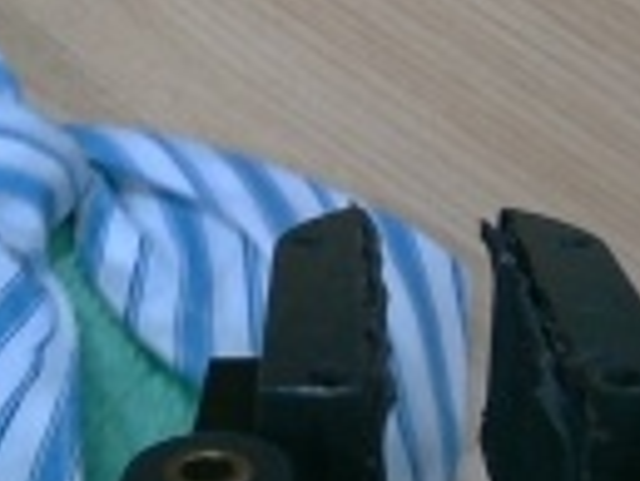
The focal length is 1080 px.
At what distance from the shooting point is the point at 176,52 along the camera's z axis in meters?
0.18

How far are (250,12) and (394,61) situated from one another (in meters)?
0.03

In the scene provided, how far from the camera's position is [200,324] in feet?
0.40

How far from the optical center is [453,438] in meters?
0.11

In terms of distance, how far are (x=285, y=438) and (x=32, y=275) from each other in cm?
4.7

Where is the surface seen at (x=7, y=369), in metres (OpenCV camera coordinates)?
(-0.030, 0.012, 0.102)

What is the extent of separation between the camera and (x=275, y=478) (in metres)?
0.07

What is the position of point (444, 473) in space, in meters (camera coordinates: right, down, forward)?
(0.012, 0.023, 0.107)

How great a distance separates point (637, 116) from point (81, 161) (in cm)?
8.7

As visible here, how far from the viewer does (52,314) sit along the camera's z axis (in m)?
0.11

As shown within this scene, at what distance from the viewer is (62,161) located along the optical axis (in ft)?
0.42

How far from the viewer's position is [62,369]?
102mm

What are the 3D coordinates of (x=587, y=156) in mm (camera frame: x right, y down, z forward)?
(41, -13, 165)

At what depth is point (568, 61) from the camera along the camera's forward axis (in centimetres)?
17.4

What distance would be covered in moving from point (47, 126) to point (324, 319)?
0.06 m

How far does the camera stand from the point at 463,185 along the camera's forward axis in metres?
0.16

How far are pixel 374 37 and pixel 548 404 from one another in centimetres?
10.5

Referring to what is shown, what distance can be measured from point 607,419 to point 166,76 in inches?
4.55
